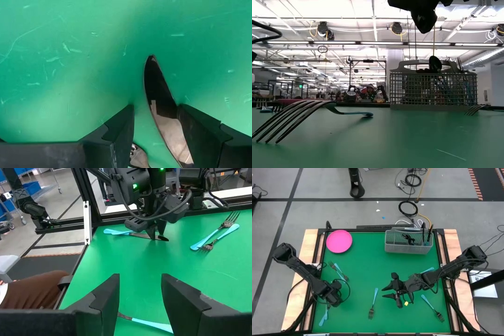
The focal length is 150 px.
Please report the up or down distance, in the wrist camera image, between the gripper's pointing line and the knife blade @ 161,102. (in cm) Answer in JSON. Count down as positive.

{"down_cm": -0.9}

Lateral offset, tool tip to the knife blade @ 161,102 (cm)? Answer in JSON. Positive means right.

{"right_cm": 0.2}

